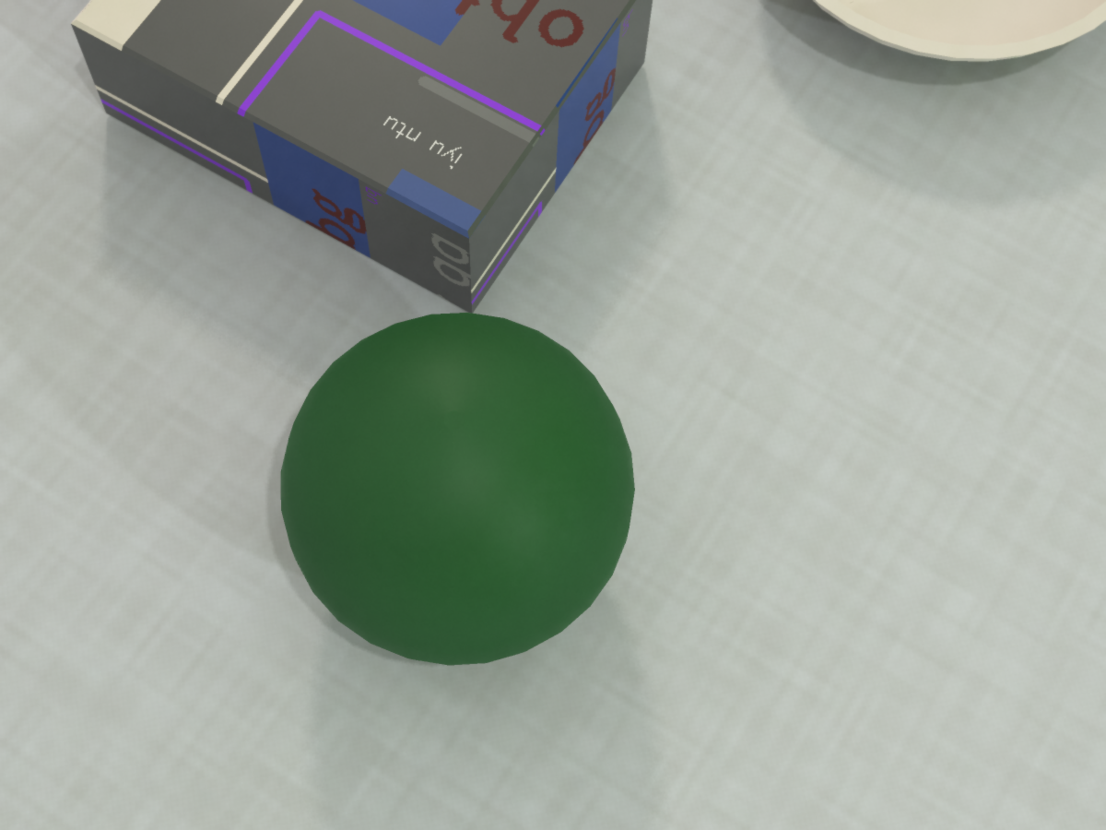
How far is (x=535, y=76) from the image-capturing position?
29.8 centimetres

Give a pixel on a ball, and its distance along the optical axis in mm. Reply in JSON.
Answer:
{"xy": [457, 488], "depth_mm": 241}

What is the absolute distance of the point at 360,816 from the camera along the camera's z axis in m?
0.277

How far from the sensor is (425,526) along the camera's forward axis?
0.241 metres

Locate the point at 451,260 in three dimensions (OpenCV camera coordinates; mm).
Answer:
(-18, -27, 297)

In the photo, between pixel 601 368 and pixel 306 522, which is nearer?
pixel 306 522

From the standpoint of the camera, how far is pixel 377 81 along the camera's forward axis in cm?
29.6

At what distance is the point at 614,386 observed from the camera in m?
0.308

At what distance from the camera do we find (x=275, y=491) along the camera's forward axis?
11.74 inches

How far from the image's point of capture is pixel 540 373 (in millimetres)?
252

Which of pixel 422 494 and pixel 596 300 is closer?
pixel 422 494

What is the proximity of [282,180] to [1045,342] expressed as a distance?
0.479 feet

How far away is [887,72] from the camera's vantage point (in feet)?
1.105

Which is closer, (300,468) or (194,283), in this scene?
(300,468)

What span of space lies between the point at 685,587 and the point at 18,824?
0.390 feet

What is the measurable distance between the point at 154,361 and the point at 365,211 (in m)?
0.049

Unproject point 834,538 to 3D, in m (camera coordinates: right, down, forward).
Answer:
(0.050, 0.022, 0.298)

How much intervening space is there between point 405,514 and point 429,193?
7.0 centimetres
